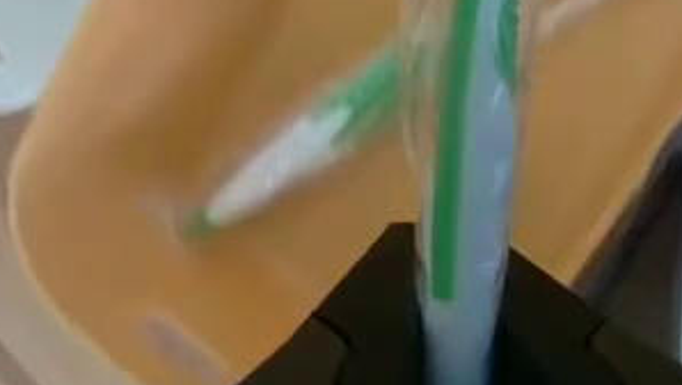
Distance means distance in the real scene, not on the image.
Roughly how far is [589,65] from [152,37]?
5.06 inches

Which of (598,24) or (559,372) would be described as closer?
(559,372)

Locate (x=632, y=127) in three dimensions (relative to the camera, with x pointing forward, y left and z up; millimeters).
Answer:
(213, -85, 19)

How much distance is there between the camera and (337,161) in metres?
0.248

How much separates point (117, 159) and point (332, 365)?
18.2 cm

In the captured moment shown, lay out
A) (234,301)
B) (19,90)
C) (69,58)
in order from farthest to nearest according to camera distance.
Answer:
(234,301) > (19,90) > (69,58)

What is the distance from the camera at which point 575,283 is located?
180 mm

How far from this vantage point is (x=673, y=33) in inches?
8.12

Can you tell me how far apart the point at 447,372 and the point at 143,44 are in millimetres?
162

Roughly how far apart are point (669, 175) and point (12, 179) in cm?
17.5

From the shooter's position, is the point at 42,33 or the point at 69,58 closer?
the point at 69,58

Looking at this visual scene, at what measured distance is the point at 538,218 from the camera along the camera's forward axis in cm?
22.8

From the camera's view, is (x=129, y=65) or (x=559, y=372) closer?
(x=559, y=372)

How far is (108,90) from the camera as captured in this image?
21.4 cm

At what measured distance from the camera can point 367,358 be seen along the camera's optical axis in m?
0.067

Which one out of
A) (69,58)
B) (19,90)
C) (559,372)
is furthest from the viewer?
(19,90)

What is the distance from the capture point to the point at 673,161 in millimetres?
188

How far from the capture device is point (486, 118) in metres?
0.078

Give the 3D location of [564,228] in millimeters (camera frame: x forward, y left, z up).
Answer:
(226, -68, -10)

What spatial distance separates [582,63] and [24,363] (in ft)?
0.835

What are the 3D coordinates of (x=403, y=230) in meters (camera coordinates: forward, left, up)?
(0.104, -0.009, -0.005)

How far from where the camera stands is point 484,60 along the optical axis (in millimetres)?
76

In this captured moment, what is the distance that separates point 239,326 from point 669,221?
0.129m
